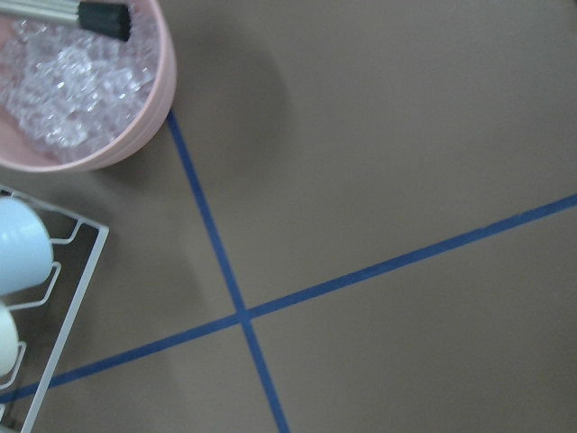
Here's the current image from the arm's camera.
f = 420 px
In the actual world, the spot at (302,316) is how far from the spot at (73,229)?
Answer:
Somewhere around 238 millimetres.
Range to the spot at (205,124)?
Answer:
409 millimetres, roughly.
Please tell me the depth of the spot at (406,115) as seen from the camera.
Answer:
It's 386 millimetres away.
Where along the depth axis is the spot at (73,229), counting from the camera?
Answer:
It's about 411 millimetres away.
Could you estimate how far the spot at (301,52) is from the camera?
Answer:
The camera is 404 millimetres from the spot at (301,52).
If I'm looking through this camera, how far away is the spot at (11,189)?
Answer:
It's roughly 419 millimetres from the lens.
how far apart the spot at (153,235) and the spot at (301,52)
Answer:
Looks like 227 millimetres.
